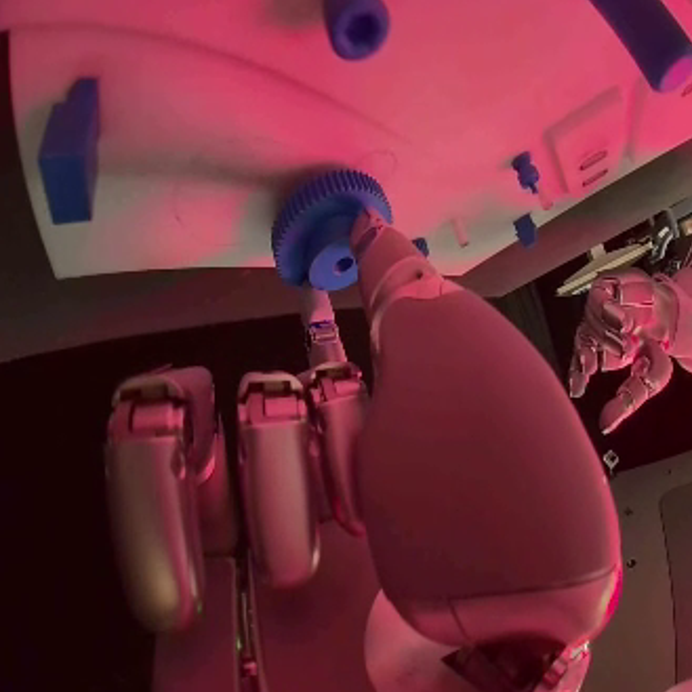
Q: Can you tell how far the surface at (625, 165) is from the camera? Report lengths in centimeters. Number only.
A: 15.5
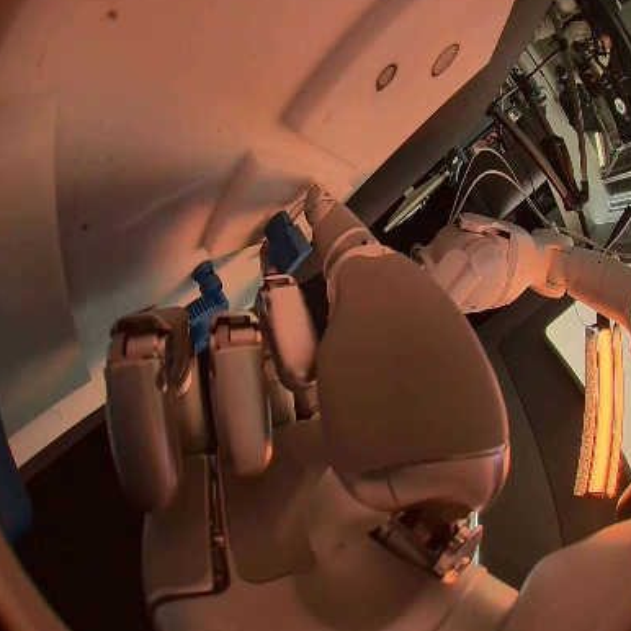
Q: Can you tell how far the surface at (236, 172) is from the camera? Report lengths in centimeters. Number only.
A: 7.9
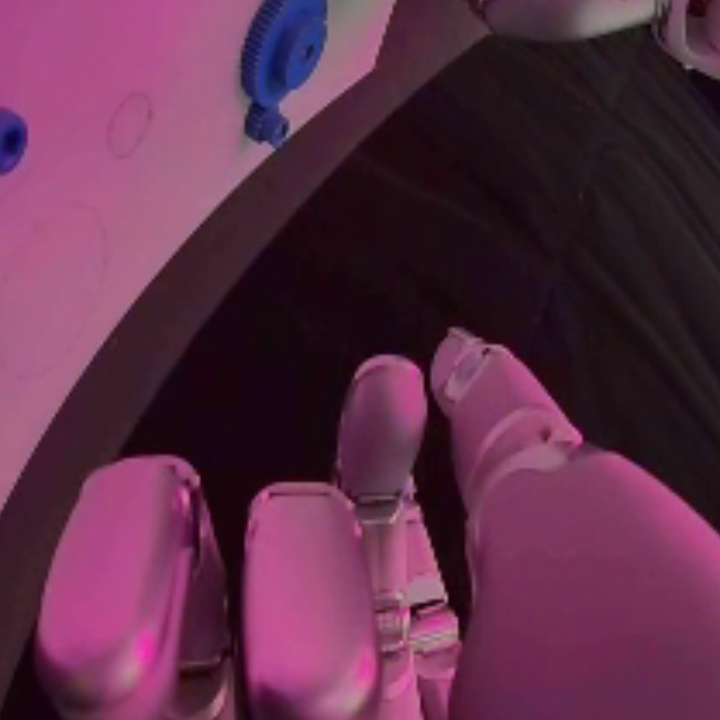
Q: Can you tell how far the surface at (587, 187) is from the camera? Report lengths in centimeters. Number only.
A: 109.5
